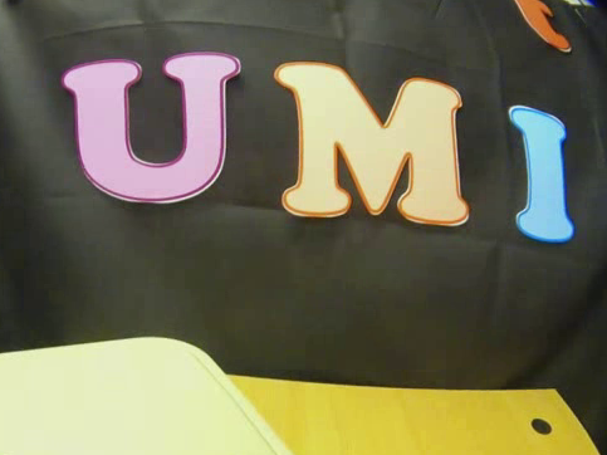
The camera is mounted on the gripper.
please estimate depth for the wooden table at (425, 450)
52 cm.
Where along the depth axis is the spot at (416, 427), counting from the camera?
58 cm.
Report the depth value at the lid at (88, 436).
14 cm.
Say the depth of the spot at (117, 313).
64 cm.
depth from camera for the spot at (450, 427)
59 cm.
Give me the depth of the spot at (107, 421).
16 cm.
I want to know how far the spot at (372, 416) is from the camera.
60 cm.
